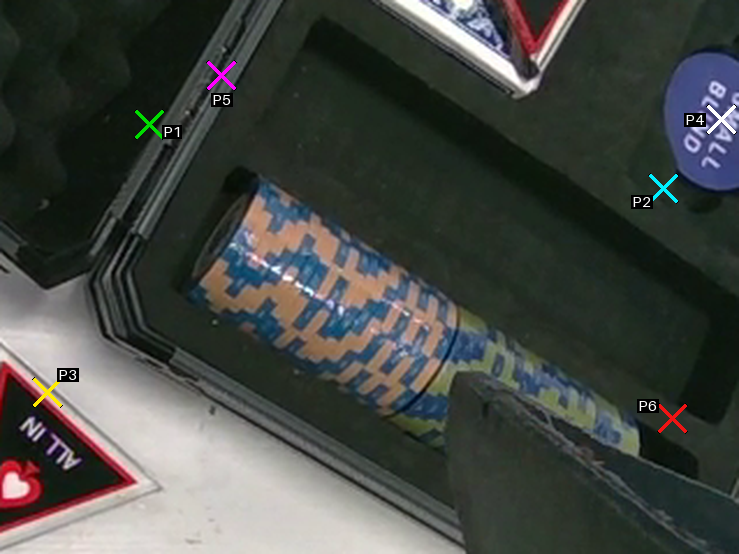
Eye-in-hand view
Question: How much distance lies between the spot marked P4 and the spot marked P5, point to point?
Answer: Approximately 184 mm.

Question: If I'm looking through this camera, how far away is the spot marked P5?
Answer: Approximately 277 mm.

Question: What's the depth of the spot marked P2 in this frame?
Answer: Approximately 347 mm.

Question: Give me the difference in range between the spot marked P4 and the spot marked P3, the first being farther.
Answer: Approximately 73 mm.

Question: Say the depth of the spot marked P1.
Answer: Approximately 265 mm.

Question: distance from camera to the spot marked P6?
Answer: Approximately 329 mm.

